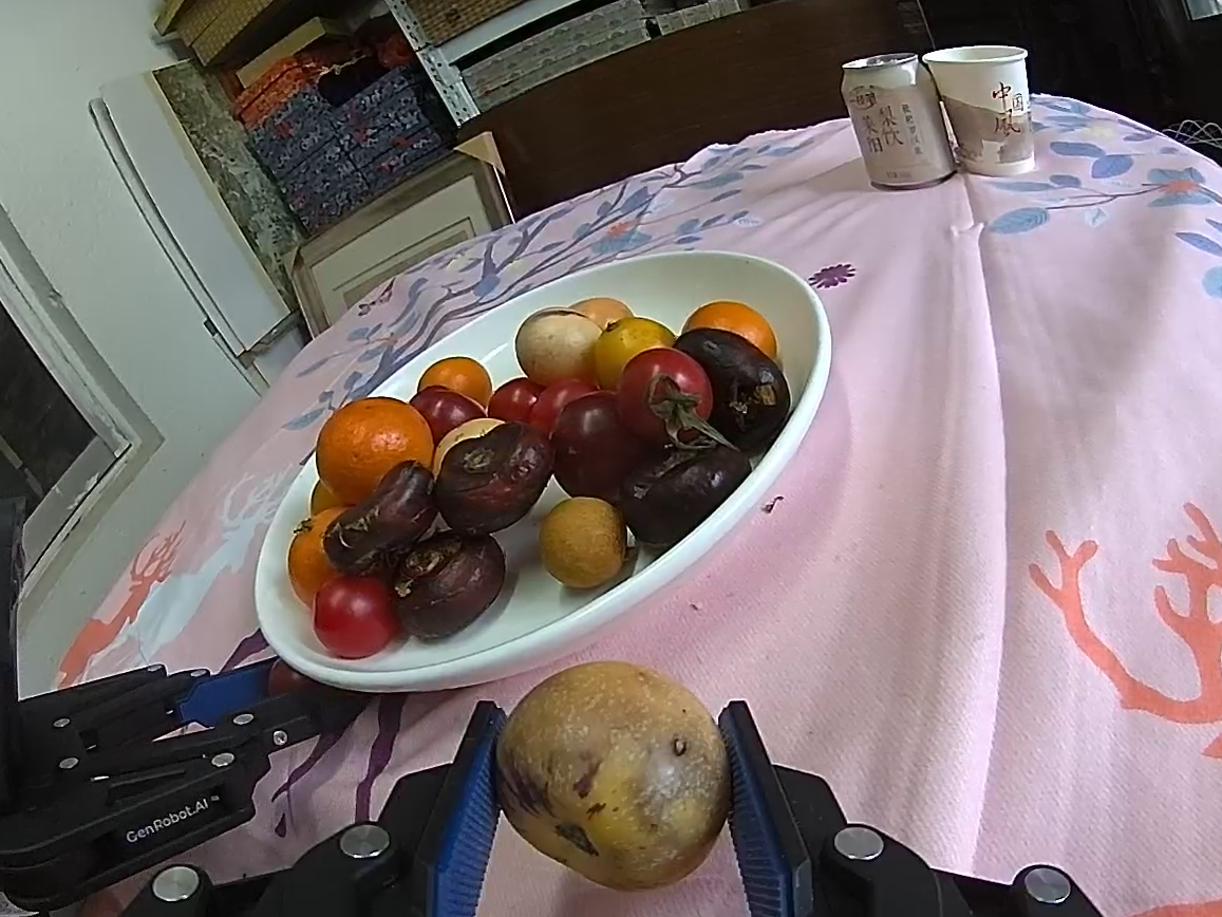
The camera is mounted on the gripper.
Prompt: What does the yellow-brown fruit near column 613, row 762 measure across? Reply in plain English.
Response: A gripper closing on the yellow-brown fruit near column 613, row 762 needs an opening of about 4.0 centimetres.

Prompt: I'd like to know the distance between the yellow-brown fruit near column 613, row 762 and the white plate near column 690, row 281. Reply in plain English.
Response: The yellow-brown fruit near column 613, row 762 and the white plate near column 690, row 281 sit about 25.7 centimetres from each other.

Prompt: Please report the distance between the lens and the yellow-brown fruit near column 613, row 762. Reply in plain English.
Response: The camera's distance to the yellow-brown fruit near column 613, row 762 comes out to 9.8 centimetres.

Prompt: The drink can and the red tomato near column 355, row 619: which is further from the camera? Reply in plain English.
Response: Out of the drink can and the red tomato near column 355, row 619, the one further from the camera is the drink can.

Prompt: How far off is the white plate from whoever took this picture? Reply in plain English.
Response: From where the picture was taken, the white plate is about 29.2 centimetres away.

